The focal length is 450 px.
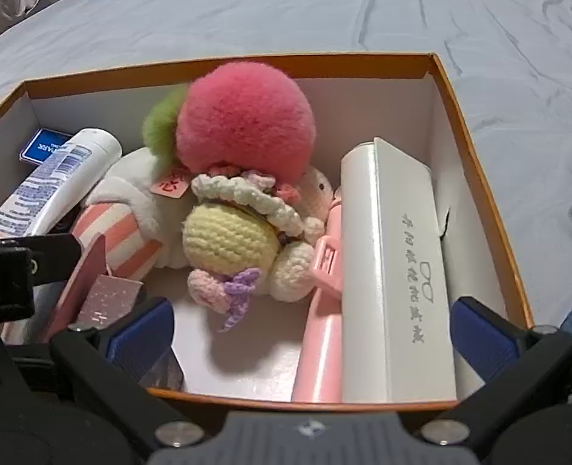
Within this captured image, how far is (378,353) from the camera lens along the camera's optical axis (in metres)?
0.179

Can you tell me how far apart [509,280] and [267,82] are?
167 mm

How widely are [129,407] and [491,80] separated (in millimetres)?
571

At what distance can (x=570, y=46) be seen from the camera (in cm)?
60.2

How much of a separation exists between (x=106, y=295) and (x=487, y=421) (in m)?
0.185

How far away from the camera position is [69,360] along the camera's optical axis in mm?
79

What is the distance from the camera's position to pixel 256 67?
0.814 feet

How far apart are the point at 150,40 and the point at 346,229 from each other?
62.1 centimetres

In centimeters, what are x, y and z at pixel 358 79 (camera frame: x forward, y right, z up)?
(27.3, 4.5, 9.6)

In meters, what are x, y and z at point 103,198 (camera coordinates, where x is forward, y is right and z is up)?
(0.261, -0.111, 0.019)

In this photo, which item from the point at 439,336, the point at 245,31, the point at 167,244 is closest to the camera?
the point at 439,336

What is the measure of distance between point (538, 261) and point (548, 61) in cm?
43.0

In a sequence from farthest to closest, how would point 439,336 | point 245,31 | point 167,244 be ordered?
point 245,31 → point 167,244 → point 439,336

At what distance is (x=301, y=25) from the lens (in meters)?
0.685

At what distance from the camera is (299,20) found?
27.76 inches

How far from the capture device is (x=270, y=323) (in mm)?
278

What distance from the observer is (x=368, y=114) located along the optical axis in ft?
0.943

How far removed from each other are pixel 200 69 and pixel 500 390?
0.885 ft

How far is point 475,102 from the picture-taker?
0.472 metres

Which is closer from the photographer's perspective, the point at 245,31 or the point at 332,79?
the point at 332,79

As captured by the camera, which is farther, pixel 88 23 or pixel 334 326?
pixel 88 23

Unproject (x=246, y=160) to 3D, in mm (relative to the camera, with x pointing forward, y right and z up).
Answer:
(242, -22, 38)

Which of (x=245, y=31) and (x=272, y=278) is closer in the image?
(x=272, y=278)
